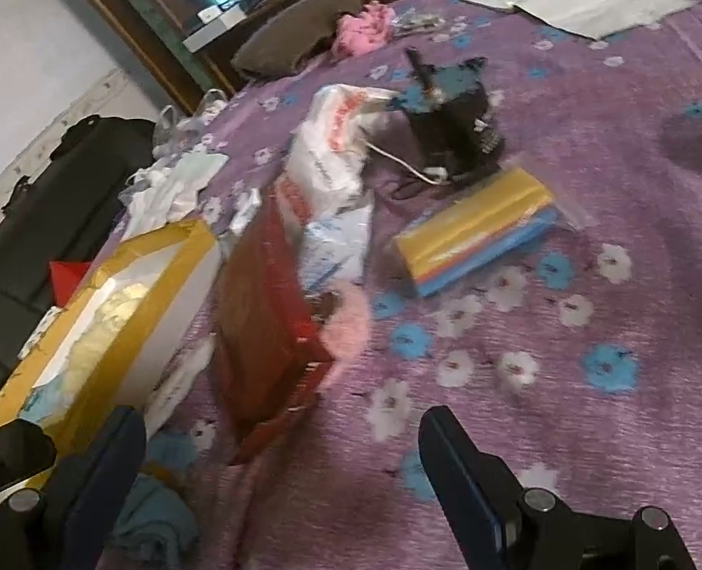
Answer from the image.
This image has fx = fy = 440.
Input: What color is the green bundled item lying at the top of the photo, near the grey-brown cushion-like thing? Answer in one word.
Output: Pink
Input: Checking: how far is point 307,137 from the yellow-and-blue sponge pack at pixel 478,229? Round it. Use a full sentence.
Output: distance from point 307,137 to the yellow-and-blue sponge pack at pixel 478,229 is roughly 14 cm
Input: Which one is closer up, point 478,262 or point 307,137? Use a full sentence.
Output: The nearer to the camera, of point 478,262 and point 307,137, is point 478,262.
Input: depth of point 480,356
Round it. Use a full sentence.
Output: Relative to the camera, point 480,356 sits at a depth of 18 cm.
Input: In this picture, how far from the camera is the yellow-and-blue sponge pack at pixel 478,229? Round it. Use a full sentence.
Output: The yellow-and-blue sponge pack at pixel 478,229 appears at a camera distance of 20 cm.
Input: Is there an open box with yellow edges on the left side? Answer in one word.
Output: Yes
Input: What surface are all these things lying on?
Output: They are lying on a purple cloth with a blue and white flower pattern.
